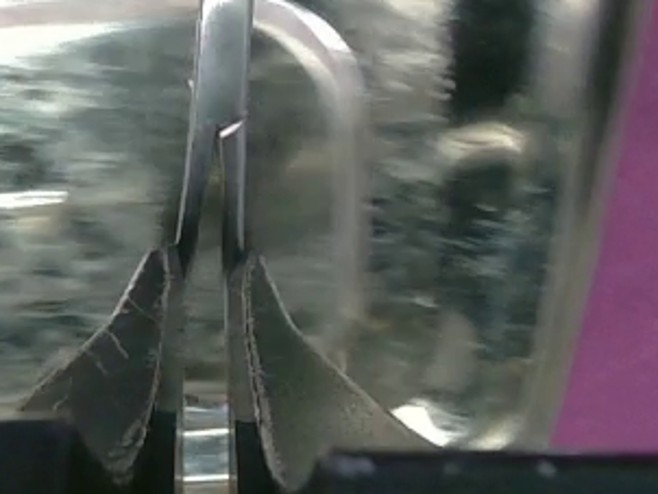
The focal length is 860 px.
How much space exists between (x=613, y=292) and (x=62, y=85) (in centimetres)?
11.3

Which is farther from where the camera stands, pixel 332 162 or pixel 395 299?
pixel 395 299

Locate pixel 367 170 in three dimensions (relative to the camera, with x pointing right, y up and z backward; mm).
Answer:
(6, 13, -151)

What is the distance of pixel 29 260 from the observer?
15.8 cm

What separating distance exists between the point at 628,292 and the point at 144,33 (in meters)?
0.108

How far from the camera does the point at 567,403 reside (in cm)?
19.9

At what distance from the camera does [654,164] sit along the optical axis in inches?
6.18

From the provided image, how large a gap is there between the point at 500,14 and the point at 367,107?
0.025m

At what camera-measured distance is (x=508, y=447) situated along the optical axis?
0.035m

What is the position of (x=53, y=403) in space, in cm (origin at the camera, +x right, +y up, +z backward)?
(-2.7, -1.5, -8.1)

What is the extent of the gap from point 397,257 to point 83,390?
9.0 cm

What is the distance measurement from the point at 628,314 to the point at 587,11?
0.072 meters

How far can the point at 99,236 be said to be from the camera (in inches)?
6.13

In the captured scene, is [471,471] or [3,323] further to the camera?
[3,323]

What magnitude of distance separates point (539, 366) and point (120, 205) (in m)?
0.094

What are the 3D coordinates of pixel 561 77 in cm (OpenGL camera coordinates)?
(3.7, 2.8, -14.2)

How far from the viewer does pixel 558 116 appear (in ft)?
0.482

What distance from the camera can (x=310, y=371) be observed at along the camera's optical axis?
94 mm

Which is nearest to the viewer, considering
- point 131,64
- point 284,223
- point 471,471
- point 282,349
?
point 471,471

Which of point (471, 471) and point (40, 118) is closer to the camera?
point (471, 471)

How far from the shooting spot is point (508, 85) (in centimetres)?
14.2

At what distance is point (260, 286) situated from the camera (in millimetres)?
125

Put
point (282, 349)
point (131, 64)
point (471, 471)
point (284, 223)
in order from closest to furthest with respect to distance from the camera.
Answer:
1. point (471, 471)
2. point (282, 349)
3. point (131, 64)
4. point (284, 223)
